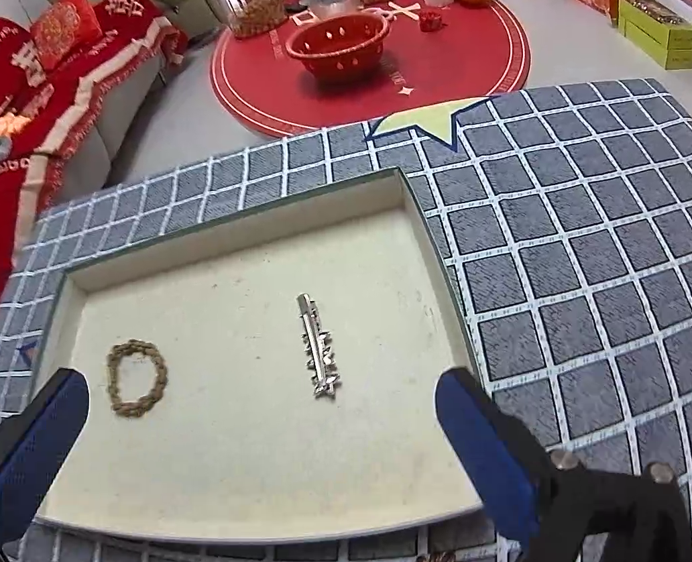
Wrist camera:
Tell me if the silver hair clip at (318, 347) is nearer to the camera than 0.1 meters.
No
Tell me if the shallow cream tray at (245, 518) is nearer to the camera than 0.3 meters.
Yes
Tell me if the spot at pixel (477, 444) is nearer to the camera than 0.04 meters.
No
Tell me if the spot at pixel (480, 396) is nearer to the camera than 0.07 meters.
No
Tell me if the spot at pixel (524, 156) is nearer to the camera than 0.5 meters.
Yes
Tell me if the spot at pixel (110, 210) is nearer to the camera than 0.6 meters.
Yes
